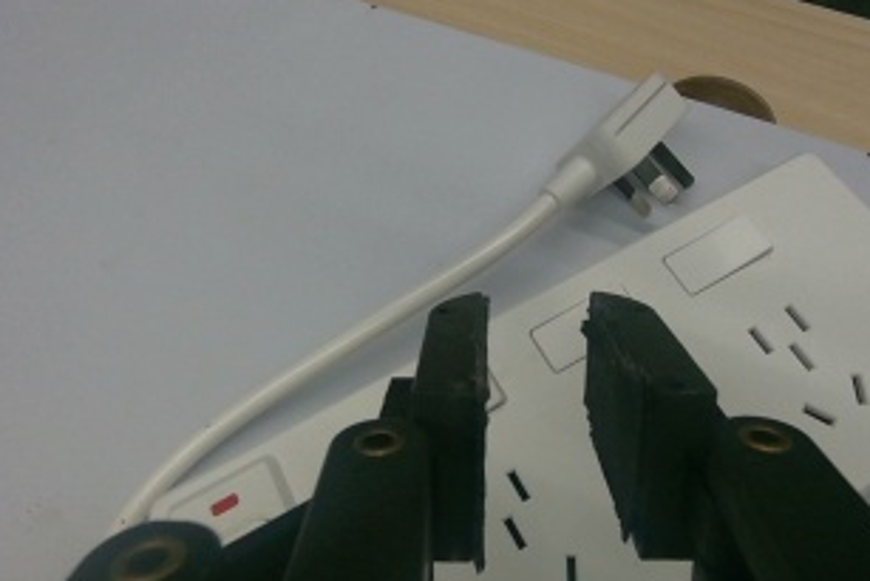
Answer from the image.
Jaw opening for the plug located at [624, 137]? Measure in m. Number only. 0.016
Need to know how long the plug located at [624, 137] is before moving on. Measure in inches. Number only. 1.9
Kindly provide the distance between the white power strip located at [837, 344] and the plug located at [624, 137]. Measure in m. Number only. 0.080
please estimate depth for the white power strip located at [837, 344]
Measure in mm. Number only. 159
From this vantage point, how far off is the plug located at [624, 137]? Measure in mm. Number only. 178
